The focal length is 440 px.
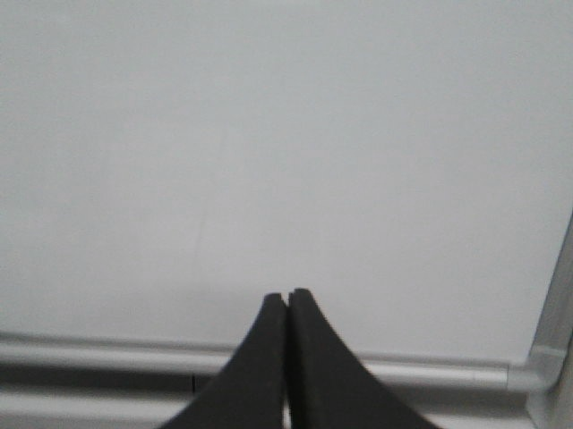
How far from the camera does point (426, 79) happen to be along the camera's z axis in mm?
217

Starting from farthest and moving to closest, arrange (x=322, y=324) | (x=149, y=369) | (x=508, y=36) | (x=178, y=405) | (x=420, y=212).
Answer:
(x=178, y=405)
(x=149, y=369)
(x=420, y=212)
(x=508, y=36)
(x=322, y=324)

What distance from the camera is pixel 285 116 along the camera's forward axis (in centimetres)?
22.2

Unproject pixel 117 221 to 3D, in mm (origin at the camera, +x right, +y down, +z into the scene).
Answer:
(-94, 9, 241)

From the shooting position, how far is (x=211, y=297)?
0.854 feet

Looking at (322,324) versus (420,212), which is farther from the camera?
(420,212)

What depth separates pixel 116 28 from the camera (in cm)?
20.6

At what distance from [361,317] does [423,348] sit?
4.5 centimetres

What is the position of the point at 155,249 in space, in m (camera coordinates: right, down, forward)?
(-0.076, 0.025, 0.248)

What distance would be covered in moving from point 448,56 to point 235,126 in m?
0.11

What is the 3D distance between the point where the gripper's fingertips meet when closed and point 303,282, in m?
0.14

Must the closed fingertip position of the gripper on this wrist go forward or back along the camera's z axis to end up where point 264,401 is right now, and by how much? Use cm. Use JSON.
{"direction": "back", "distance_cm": 5.0}

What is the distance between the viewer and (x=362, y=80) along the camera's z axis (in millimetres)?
217

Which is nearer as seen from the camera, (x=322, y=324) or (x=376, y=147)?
(x=322, y=324)

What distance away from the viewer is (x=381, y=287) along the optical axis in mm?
260

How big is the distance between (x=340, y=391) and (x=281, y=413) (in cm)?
1.1

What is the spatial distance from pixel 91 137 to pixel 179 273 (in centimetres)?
8.8

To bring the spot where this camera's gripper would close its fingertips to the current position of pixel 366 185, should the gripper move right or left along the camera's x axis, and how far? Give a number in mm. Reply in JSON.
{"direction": "right", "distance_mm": 41}

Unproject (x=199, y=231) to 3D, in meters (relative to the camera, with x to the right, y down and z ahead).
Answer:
(-0.051, 0.014, 0.244)

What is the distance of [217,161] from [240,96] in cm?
3.6

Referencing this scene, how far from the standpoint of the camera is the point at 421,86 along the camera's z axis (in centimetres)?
21.8

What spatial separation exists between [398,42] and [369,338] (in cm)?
17.2

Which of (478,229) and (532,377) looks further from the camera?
(532,377)

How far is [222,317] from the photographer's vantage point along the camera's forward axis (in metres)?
0.27

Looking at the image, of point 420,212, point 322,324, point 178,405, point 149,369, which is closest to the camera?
point 322,324

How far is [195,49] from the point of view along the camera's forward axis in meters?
0.21

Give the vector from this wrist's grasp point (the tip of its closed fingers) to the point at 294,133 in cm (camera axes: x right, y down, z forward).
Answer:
(0.1, -6.9, 10.8)
